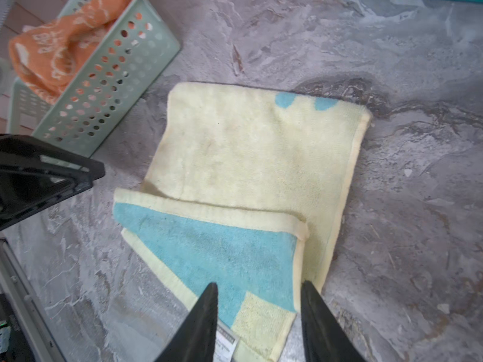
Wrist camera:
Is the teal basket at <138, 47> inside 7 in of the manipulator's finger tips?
No.
